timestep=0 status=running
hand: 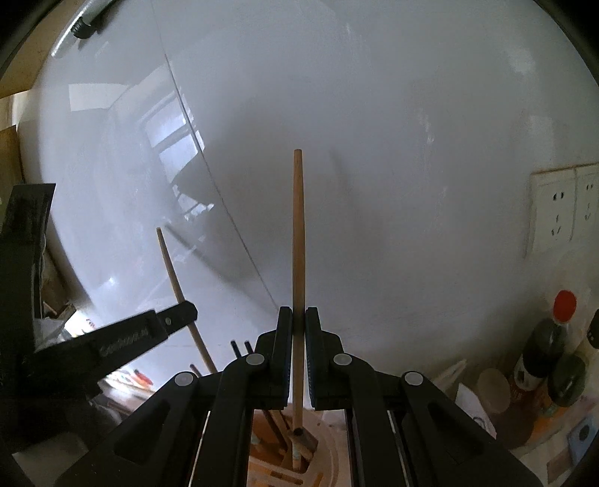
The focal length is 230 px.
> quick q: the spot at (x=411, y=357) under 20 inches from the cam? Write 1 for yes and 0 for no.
1
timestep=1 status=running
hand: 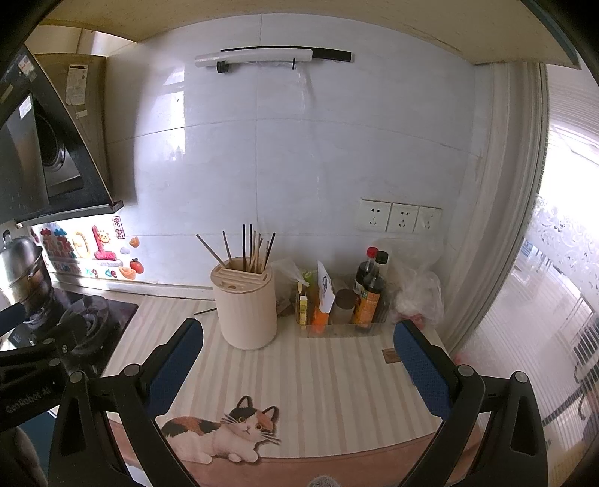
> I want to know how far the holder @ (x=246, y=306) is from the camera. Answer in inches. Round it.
19
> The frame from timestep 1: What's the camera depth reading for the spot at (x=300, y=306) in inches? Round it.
23
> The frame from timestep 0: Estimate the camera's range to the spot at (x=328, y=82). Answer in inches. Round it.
4
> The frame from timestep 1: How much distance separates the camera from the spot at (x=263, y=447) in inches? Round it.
13
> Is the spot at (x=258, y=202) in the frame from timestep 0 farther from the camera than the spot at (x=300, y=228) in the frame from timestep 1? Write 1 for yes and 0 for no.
0
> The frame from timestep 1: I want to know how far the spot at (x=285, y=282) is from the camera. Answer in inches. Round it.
25
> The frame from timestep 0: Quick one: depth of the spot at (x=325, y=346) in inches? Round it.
3
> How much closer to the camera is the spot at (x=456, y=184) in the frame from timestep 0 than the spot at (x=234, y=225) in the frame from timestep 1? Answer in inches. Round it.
18
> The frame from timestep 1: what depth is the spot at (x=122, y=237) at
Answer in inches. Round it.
23
